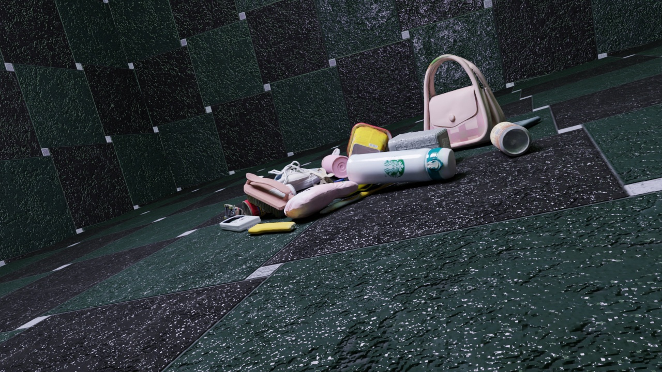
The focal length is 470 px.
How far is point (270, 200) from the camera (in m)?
1.173
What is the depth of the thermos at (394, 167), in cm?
95.3
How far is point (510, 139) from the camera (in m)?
0.911
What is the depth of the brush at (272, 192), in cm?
112.0
